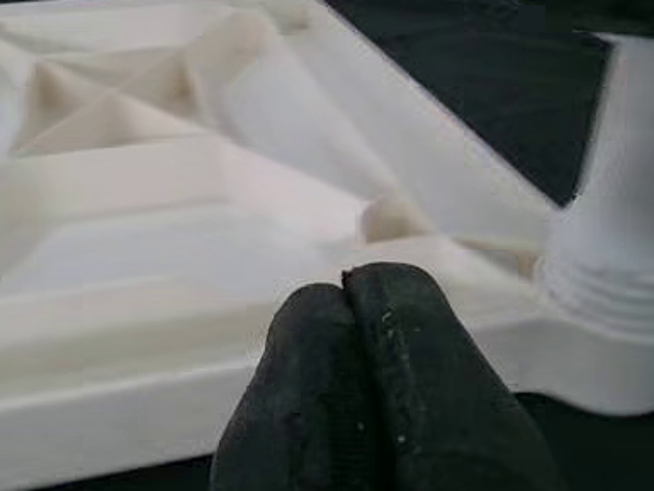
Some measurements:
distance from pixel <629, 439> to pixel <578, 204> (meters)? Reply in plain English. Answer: The segment joining pixel <629, 439> and pixel <578, 204> has a length of 0.069 m.
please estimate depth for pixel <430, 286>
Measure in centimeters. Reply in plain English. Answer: From where the picture was taken, pixel <430, 286> is about 8.7 cm away.
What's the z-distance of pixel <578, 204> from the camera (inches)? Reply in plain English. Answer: The range from the camera to pixel <578, 204> is 7.9 in.
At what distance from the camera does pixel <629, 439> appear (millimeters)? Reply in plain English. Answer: The z-distance from the camera to pixel <629, 439> is 204 mm.
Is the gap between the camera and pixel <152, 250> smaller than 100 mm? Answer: no
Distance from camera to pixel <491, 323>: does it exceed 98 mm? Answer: yes
